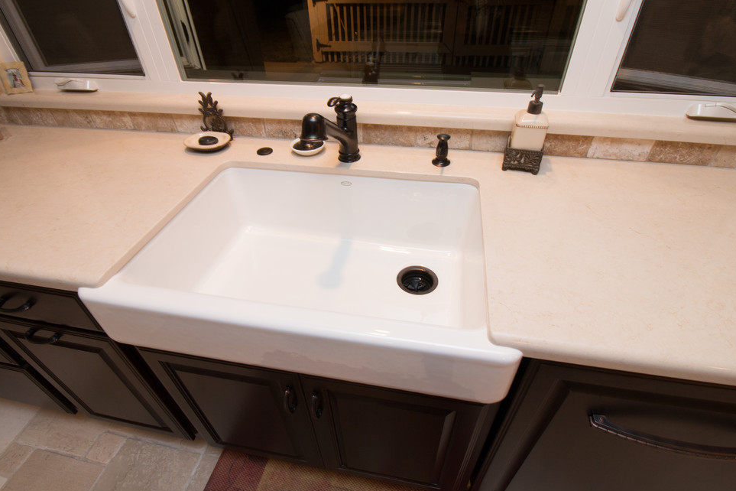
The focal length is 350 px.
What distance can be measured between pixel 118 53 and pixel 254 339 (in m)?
1.14

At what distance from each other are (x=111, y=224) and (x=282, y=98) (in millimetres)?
613

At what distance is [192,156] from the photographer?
1036 millimetres

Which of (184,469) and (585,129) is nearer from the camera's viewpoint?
(585,129)

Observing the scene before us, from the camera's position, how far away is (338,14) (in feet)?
3.83

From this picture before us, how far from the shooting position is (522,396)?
0.63 meters

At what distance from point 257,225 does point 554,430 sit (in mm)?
909

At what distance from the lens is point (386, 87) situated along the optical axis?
1.06 meters

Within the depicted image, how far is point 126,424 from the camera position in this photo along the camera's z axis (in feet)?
3.77

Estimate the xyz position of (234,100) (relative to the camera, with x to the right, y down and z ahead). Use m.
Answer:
(-0.42, -0.45, 1.11)

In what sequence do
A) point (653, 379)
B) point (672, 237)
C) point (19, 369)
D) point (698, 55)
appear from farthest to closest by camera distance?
point (19, 369), point (698, 55), point (672, 237), point (653, 379)

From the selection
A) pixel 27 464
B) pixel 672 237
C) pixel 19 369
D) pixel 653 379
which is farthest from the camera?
pixel 27 464

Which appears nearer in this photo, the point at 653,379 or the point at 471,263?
the point at 653,379

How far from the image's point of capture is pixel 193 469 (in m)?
1.20

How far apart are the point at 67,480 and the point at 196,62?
1.46m

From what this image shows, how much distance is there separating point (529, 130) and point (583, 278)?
16.5 inches

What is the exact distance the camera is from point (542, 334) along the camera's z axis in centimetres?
52

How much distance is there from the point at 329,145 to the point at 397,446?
846 mm

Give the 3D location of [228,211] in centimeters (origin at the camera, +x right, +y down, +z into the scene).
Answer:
(-40, -10, 102)

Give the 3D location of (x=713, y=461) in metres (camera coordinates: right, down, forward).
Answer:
(0.66, 0.41, 0.66)

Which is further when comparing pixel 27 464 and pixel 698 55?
pixel 27 464

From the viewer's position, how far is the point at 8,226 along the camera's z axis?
30.5 inches

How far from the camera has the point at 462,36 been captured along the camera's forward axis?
1.11m
